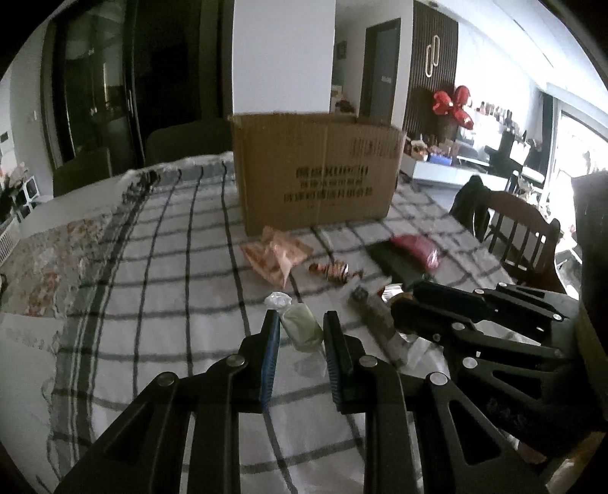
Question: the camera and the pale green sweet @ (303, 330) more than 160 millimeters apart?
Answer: no

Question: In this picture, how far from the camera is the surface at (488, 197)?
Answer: 419 millimeters

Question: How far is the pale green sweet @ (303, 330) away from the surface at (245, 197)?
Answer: 202 millimeters

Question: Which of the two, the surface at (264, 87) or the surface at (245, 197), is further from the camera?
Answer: the surface at (264, 87)

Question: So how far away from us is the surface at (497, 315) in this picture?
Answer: 111 millimeters

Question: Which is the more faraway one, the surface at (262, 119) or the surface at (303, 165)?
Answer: the surface at (262, 119)

